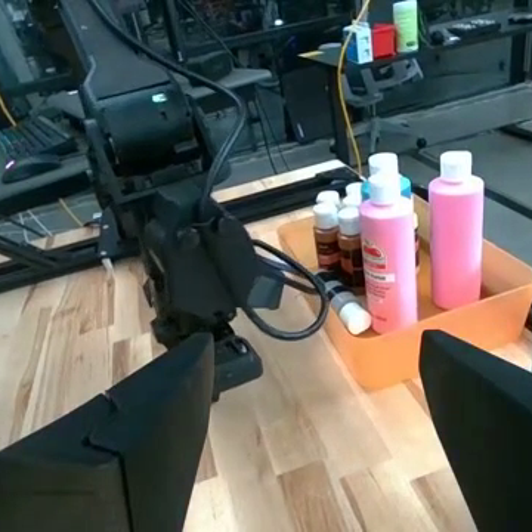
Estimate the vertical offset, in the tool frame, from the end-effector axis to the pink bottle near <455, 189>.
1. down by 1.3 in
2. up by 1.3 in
1.
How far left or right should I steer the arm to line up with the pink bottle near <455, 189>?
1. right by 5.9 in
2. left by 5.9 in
1.
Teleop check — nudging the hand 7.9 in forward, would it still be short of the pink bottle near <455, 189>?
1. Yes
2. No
1.
